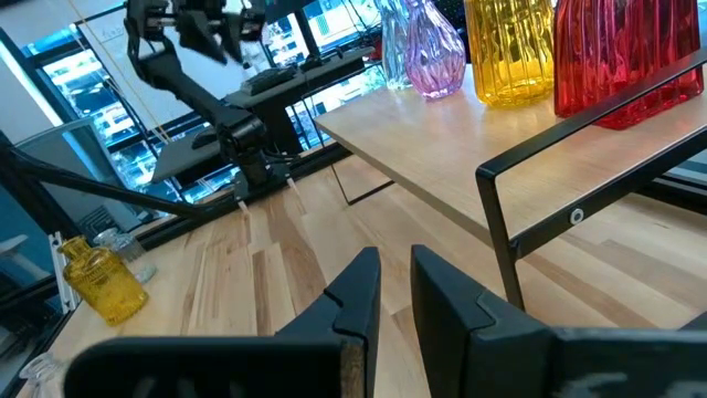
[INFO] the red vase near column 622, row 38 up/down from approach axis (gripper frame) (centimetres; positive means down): -7.0
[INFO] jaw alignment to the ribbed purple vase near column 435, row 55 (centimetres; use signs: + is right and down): 6.3, -6.5
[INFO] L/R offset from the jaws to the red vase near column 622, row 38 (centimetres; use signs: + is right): 12.8
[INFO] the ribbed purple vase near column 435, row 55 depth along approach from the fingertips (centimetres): 28.2
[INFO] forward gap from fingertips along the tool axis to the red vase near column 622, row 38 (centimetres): 11.0
